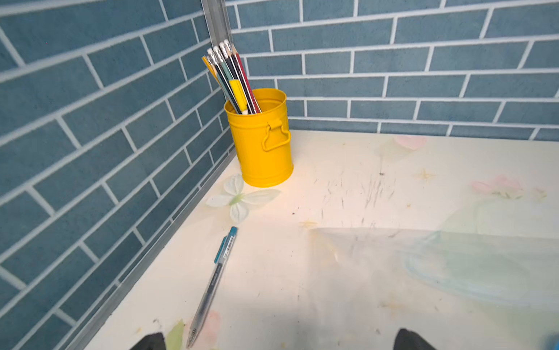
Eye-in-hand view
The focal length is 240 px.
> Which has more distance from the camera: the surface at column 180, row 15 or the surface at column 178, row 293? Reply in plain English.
I'd go with the surface at column 180, row 15.
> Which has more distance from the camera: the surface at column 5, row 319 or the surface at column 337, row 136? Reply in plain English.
I'd go with the surface at column 337, row 136.
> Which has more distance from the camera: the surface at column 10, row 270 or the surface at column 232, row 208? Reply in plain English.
I'd go with the surface at column 232, row 208.
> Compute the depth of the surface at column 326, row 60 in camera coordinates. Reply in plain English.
49.2 cm from the camera.
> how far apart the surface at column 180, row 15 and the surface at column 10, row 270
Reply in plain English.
Best guess: 40.2 cm.
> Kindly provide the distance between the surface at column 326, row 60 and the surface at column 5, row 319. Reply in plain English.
Looks like 56.9 cm.
